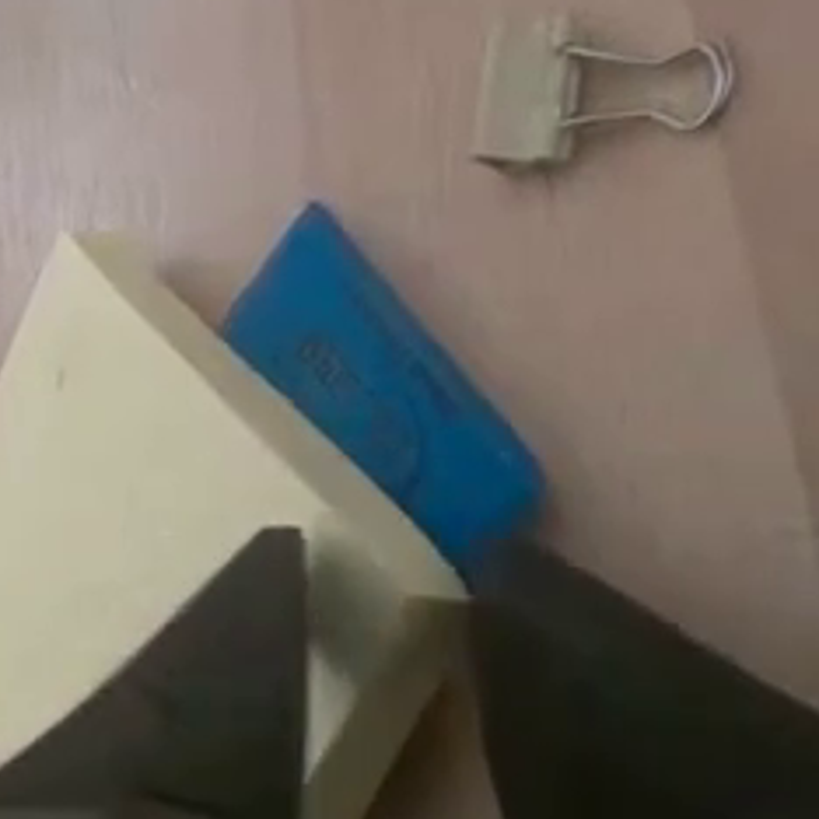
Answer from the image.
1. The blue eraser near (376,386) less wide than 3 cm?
Yes
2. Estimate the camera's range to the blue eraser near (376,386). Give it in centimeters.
12 cm
